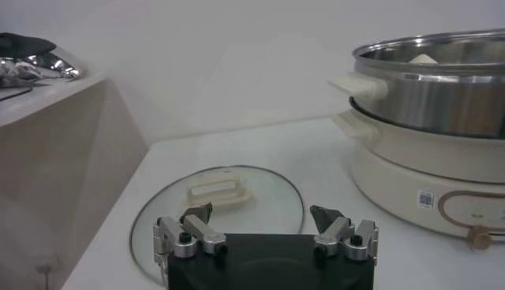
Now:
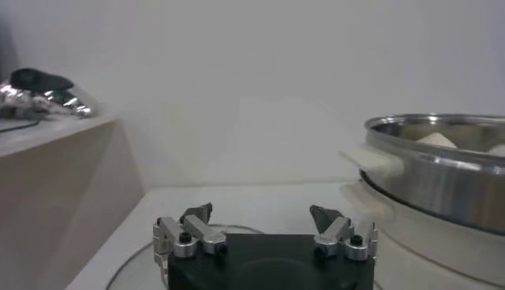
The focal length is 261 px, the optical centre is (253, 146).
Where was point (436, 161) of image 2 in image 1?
[419, 78]
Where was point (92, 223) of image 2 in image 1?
[104, 182]
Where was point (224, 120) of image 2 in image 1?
[215, 68]
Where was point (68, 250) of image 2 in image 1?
[87, 208]
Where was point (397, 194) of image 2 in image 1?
[384, 115]
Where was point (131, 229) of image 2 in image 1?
[142, 180]
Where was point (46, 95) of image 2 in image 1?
[30, 60]
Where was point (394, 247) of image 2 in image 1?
[383, 164]
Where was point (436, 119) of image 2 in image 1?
[422, 41]
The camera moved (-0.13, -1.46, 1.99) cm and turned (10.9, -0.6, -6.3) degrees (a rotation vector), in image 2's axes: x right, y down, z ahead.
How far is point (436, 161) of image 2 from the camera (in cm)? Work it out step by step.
In image 1: (419, 78)
Lens distortion: small
Corrected for the turn = (419, 78) rotated by (-10.9, 0.6, 6.3) degrees = (422, 147)
Disparity in x = 422 - 436 = -14 px
Pixels from centre = 422 - 253 = 169 px
Depth = (focal length * move right - pixels from centre * move ahead) / disparity = (261 * (-0.13) - 169 * 1.99) / (-14) = (-33.93 - 336.31) / (-14) = -370.24 / (-14) = 26.4 cm
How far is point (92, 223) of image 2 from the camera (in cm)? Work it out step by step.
In image 1: (104, 182)
Lens distortion: small
Corrected for the turn = (104, 182) rotated by (-10.9, 0.6, 6.3) degrees = (96, 217)
Disparity in y = 217 - 223 = -6 px, too small to triangulate
Depth by eye ≈ 74.3 cm
